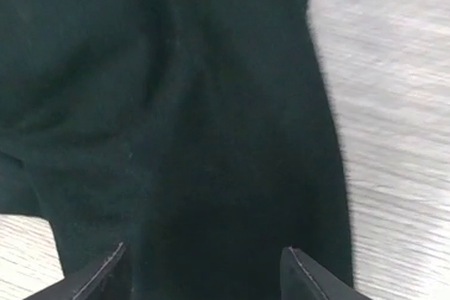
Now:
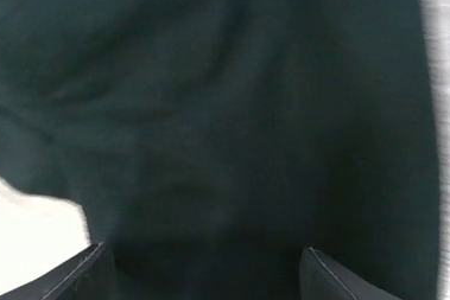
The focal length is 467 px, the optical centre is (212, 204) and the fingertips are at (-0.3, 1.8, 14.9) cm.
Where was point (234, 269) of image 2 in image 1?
[178, 263]
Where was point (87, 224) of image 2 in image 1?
[53, 237]
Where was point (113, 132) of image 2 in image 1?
[70, 153]
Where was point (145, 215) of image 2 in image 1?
[100, 222]
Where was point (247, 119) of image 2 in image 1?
[178, 136]
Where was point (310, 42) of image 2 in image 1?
[225, 71]
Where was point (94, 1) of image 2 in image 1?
[45, 49]
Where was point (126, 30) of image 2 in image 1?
[73, 71]
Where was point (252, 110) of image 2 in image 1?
[181, 129]
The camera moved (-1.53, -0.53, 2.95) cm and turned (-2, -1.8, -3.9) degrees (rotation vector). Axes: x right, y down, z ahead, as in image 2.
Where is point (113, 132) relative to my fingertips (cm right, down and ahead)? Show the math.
Same point in image 1: (70, 153)
Lens distortion: small
With the camera's turn undone = (70, 153) rotated by (2, 1.8, 3.9) degrees = (90, 128)
Parallax in x = 90 − 113 = -23 px
Pixels from centre = 90 − 212 = -122 px
Depth = (focal length × move right − pixels from centre × move ahead) ÷ parallax = (467 × (-1.53) − (-122) × 2.95) ÷ (-23) = (-714.51 − (-359.9)) ÷ (-23) = -354.61 ÷ (-23) = 15.4 cm
Right of the camera = (x − centre x) × depth ÷ focal length = (113 − 212) × 15.4 ÷ 467 = -3.3 cm
Down from the camera = (y − centre y) × depth ÷ focal length = (132 − 204) × 15.4 ÷ 467 = -2.4 cm
Offset = (right, down, depth) − fingertips = (-3.3, -2.4, 15.4) − (-0.3, 1.8, 14.9) = (-3.0, -4.2, 0.5) cm
Between the fingers? no
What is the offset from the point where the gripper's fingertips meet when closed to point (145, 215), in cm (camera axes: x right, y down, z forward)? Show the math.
Same point in image 1: (100, 222)
Lens distortion: small
With the camera's turn undone = (100, 222) rotated by (2, 1.8, 3.9) degrees = (115, 199)
Parallax in x = 115 − 145 = -30 px
Pixels from centre = 115 − 212 = -97 px
Depth = (focal length × move right − pixels from centre × move ahead) ÷ parallax = (467 × (-1.53) − (-97) × 2.95) ÷ (-30) = (-714.51 − (-286.15)) ÷ (-30) = -428.36 ÷ (-30) = 14.3 cm
Right of the camera = (x − centre x) × depth ÷ focal length = (145 − 212) × 14.3 ÷ 467 = -2.1 cm
Down from the camera = (y − centre y) × depth ÷ focal length = (215 − 204) × 14.3 ÷ 467 = 0.3 cm
Offset = (right, down, depth) − fingertips = (-2.1, 0.3, 14.3) − (-0.3, 1.8, 14.9) = (-1.8, -1.5, -0.6) cm
Between the fingers? maybe
